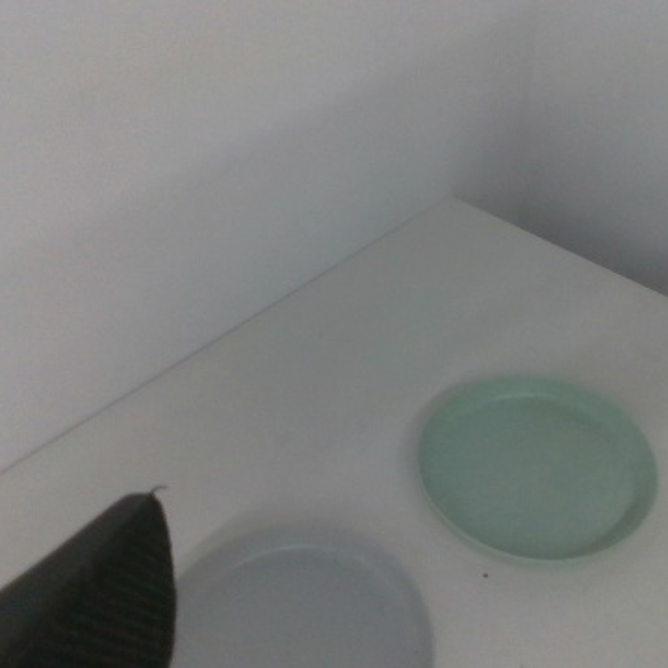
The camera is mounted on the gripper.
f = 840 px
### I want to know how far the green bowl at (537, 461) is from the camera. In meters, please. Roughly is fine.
0.67 m

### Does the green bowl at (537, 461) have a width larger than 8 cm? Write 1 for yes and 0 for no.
1

